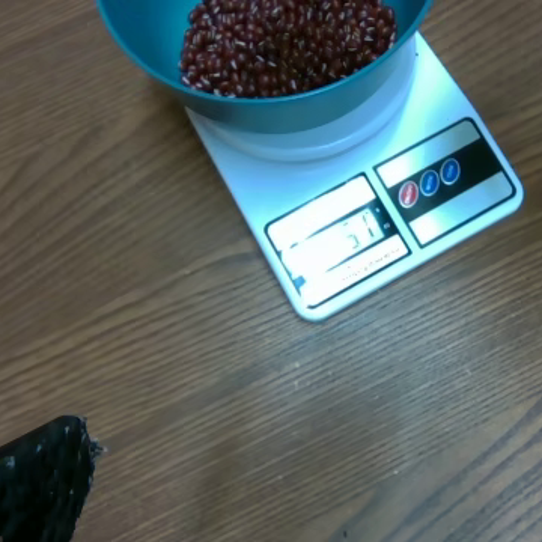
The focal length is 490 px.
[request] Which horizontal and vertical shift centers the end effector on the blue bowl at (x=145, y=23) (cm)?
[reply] left 9.7 cm, up 7.8 cm
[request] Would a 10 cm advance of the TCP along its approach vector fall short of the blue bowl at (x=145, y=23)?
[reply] yes
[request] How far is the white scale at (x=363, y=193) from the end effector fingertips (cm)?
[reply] 20.6 cm
